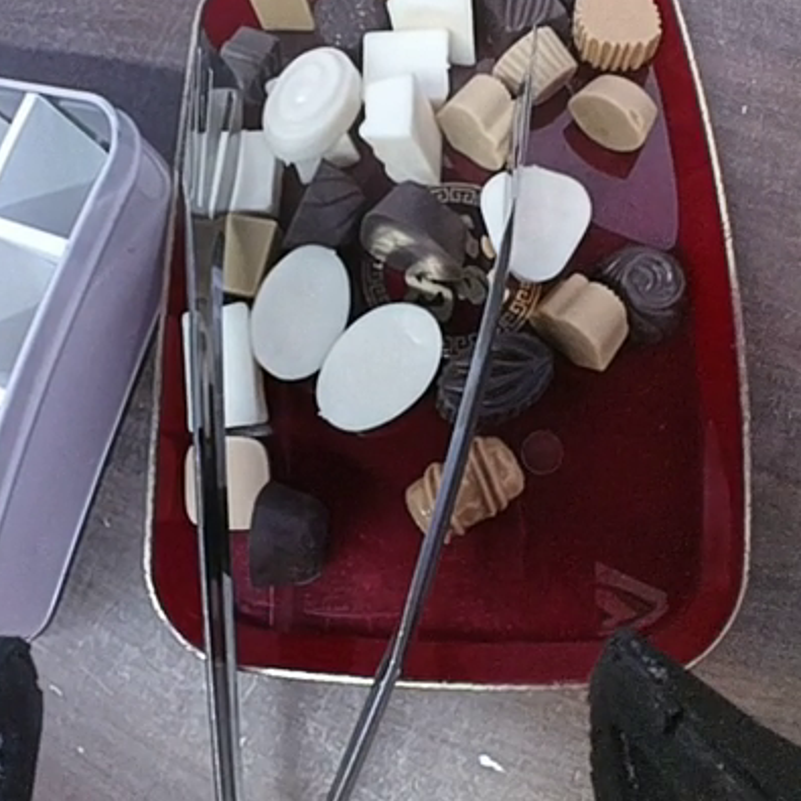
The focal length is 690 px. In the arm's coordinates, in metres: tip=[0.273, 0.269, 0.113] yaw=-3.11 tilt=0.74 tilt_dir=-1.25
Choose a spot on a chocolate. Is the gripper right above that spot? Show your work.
Chocolate: at (647, 278)
Where the gripper would land: (400, 599)
Gap right in the image ≈ 0.076 m
Gap up in the image ≈ 0.083 m
Image right, in the arm's axes = (cos(yaw), sin(yaw)) = (cos(-3.11), sin(-3.11)) = (-1.000, -0.032)
Image up, in the arm's axes = (-sin(yaw), cos(yaw)) = (0.032, -1.000)
Move = gap right × image right + gap up × image up = 0.076 × (-1.000, -0.032) + 0.083 × (0.032, -1.000) = (-0.073, -0.085) m
Target = tip + move = (0.273, 0.269) + (-0.073, -0.085) = (0.200, 0.184) m
Distance to move = √((-0.073)² + (-0.085)²) = 0.112 m
Lined up (within 0.02 m)? 0.112 ≥ 0.02, so no
